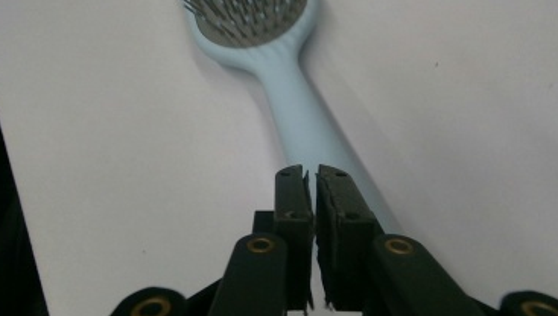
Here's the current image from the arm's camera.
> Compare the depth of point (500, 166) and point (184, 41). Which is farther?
point (184, 41)
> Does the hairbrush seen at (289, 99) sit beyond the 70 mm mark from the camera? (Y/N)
Y
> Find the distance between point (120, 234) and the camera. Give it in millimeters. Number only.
163
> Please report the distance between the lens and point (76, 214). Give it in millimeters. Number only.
171
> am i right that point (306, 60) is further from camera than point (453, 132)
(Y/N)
Y
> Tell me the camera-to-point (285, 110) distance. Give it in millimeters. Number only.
157
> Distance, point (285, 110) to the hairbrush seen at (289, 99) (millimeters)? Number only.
6
